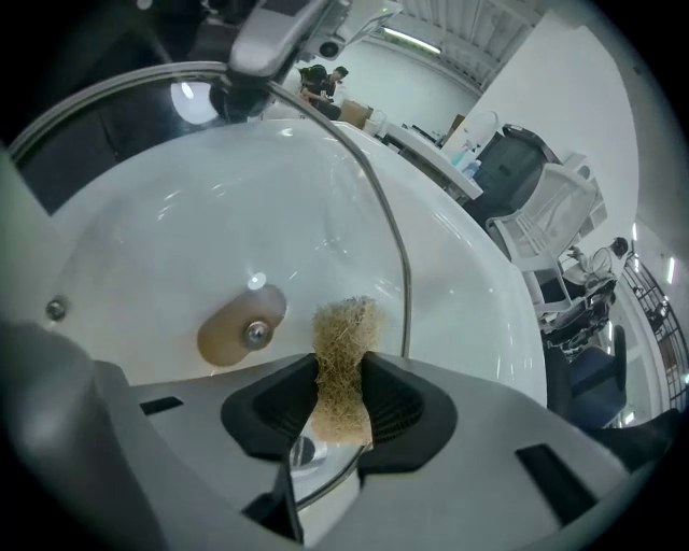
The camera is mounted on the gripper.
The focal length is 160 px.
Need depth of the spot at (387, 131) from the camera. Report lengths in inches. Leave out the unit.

20.9

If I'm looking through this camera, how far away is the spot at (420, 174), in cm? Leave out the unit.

20.5

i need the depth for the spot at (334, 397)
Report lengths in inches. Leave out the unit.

3.7

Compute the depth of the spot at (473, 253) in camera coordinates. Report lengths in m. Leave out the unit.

0.165

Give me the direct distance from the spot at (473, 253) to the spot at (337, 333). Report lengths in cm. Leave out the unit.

18.4

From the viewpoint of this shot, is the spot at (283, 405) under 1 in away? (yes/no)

no

